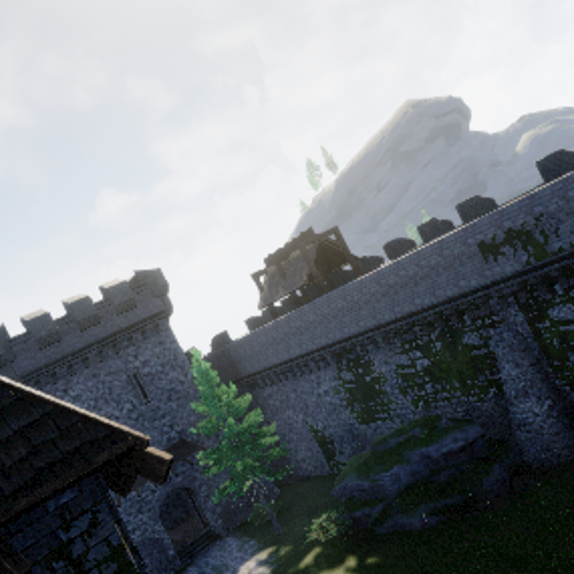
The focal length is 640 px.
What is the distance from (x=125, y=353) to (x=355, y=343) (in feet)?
49.6

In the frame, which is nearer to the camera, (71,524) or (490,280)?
(71,524)

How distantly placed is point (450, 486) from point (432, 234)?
12831mm

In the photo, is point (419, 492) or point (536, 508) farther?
point (419, 492)

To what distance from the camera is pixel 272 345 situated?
136 ft

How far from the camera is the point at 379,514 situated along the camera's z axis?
92.6 ft

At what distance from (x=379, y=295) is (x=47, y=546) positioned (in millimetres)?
25915

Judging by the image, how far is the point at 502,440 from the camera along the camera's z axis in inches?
1175

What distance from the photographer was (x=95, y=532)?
723 centimetres

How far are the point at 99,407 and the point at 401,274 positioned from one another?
2055cm

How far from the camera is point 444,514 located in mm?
26153

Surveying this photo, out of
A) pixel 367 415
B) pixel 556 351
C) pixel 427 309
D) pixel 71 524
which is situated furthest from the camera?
pixel 367 415

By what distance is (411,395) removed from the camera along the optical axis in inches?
1323

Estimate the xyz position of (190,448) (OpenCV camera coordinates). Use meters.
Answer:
(-5.98, 10.11, 40.78)

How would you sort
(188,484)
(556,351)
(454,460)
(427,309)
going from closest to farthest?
(556,351) → (454,460) → (427,309) → (188,484)

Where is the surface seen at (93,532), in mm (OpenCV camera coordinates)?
(-2113, 2705, 7217)

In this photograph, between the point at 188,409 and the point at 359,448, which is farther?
the point at 188,409

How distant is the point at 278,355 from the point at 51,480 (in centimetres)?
3468

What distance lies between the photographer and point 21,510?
253 inches

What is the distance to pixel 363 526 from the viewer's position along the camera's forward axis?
96.5ft

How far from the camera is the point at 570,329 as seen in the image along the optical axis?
24.8 meters

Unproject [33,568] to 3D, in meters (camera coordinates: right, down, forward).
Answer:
(-2.62, 2.93, 6.85)

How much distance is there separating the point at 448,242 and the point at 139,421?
902 inches
